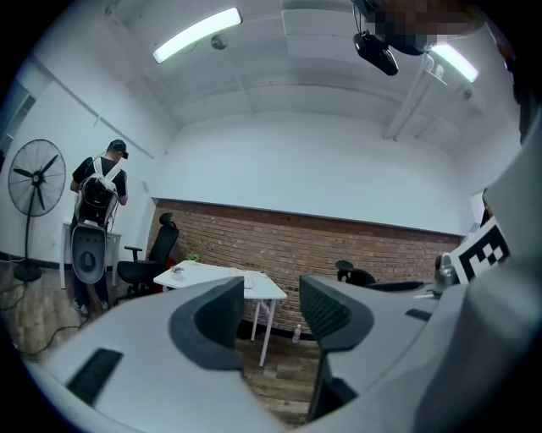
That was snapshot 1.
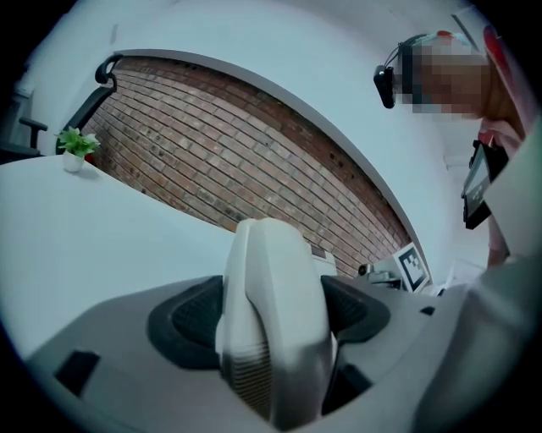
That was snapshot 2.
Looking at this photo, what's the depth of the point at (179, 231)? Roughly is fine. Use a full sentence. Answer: The distance between the lens and the point at (179, 231) is 0.3 m.
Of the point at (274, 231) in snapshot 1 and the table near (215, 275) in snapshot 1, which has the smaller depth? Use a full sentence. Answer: Between the point at (274, 231) in snapshot 1 and the table near (215, 275) in snapshot 1, the one more in the foreground is the table near (215, 275) in snapshot 1.
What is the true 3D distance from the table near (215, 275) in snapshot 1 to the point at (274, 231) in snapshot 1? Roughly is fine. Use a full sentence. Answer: Going straight from the table near (215, 275) in snapshot 1 to the point at (274, 231) in snapshot 1 covers 0.8 m.
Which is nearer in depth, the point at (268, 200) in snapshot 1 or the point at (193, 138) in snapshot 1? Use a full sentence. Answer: The point at (268, 200) in snapshot 1 and the point at (193, 138) in snapshot 1 differ in depth, and the closer of them is the point at (268, 200) in snapshot 1.
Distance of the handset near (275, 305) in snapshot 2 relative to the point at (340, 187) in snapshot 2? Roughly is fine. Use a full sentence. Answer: The Euclidean distance from the point at (340, 187) in snapshot 2 to the handset near (275, 305) in snapshot 2 measures 0.8 m.
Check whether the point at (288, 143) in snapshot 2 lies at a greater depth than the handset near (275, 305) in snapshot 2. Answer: yes
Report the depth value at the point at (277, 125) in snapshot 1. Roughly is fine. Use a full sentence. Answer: From where the picture was taken, the point at (277, 125) in snapshot 1 is about 1.6 m away.
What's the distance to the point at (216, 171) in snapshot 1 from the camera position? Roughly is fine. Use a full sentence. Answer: The depth of the point at (216, 171) in snapshot 1 is 1.6 m.
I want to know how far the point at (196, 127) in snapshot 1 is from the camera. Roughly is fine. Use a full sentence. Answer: Seen from the camera, the point at (196, 127) in snapshot 1 lies at a depth of 2.0 m.
